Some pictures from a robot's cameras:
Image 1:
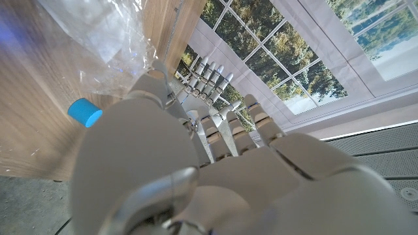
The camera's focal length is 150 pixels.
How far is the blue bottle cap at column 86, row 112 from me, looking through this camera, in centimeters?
Approximately 26.4 centimetres.
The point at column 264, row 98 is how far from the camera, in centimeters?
It's about 80.1 centimetres away.
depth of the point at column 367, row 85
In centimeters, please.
Maybe 54.5 centimetres.
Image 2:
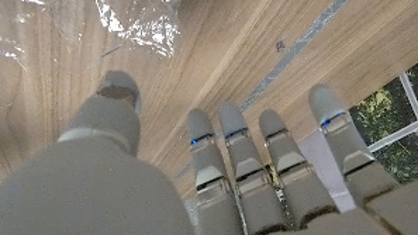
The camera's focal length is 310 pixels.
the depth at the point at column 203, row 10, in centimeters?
It's 26.3 centimetres away.
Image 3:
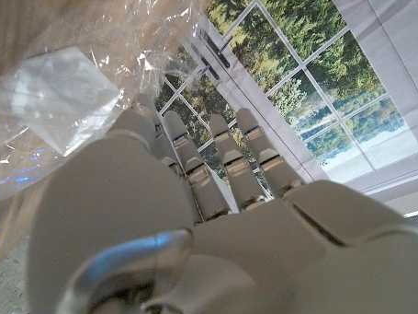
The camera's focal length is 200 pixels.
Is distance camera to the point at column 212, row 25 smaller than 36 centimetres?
No.
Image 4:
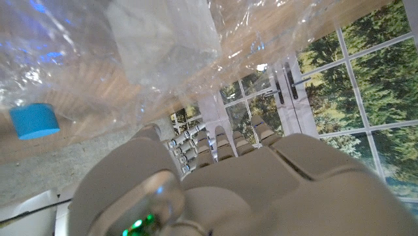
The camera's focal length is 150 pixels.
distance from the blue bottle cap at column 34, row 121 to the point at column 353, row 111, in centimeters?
70.7 centimetres or so.
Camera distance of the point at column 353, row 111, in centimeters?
Close to 43.3 centimetres.
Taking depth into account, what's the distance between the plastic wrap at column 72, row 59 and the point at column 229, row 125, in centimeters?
62.9 centimetres or so.
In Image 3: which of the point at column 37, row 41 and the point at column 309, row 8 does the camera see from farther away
The point at column 309, row 8 is deeper.
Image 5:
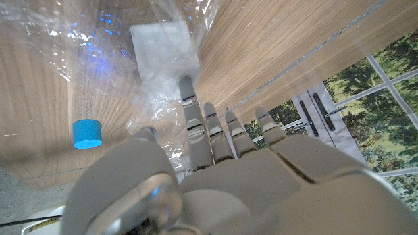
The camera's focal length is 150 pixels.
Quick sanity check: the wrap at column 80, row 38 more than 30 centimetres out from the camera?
No.
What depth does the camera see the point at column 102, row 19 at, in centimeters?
Depth: 12.7 centimetres.
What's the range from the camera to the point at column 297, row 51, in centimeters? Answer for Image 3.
About 57.4 centimetres.
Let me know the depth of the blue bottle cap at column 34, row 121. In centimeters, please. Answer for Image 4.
It's 18.9 centimetres away.
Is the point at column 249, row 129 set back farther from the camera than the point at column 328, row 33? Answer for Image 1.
Yes.
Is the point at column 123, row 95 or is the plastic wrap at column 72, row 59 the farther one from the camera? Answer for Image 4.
The farther one is the point at column 123, row 95.
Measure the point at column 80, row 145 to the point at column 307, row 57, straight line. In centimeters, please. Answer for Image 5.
It comes to 44.9 centimetres.
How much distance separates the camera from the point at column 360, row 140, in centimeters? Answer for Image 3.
About 65.3 centimetres from the camera.
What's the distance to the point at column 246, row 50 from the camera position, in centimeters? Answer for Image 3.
Depth: 59.6 centimetres.
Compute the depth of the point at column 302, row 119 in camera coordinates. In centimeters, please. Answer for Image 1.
I'd estimate 78.5 centimetres.
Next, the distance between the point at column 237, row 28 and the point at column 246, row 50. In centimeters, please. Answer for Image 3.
Estimated: 5.8 centimetres.
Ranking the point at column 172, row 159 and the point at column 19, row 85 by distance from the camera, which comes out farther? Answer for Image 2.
I'd go with the point at column 172, row 159.
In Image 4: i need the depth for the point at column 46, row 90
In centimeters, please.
About 17.1 centimetres from the camera.
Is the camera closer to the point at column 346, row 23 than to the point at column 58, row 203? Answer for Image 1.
Yes.
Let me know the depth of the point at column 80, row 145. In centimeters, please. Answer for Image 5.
Roughly 24.3 centimetres.
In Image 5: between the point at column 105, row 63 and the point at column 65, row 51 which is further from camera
That's the point at column 105, row 63.
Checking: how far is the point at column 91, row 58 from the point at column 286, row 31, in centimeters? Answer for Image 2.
Just about 18.3 centimetres.
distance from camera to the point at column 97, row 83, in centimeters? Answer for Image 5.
Approximately 18.5 centimetres.
